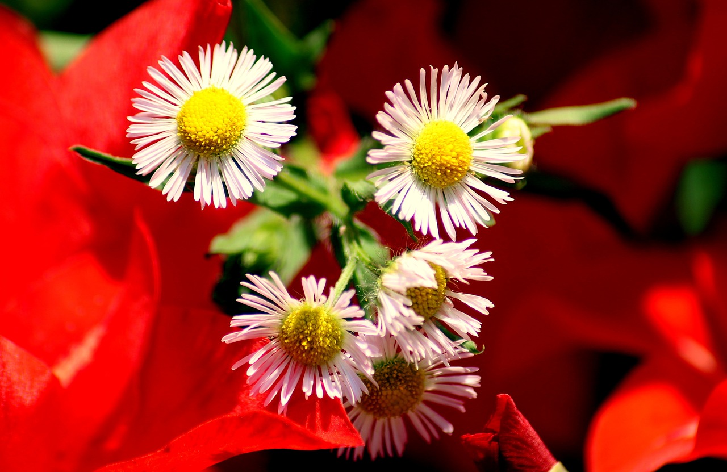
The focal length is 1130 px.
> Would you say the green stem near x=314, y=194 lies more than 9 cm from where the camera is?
yes
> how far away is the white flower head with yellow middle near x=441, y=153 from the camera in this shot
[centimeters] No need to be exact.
Roughly 11 cm from the viewpoint.
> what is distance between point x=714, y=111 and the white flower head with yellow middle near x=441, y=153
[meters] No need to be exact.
I get 0.06 m.
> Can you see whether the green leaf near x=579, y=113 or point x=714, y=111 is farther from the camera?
That would be point x=714, y=111.
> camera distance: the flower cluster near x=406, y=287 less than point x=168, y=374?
yes
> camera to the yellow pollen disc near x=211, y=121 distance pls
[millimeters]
Roughly 113 mm.
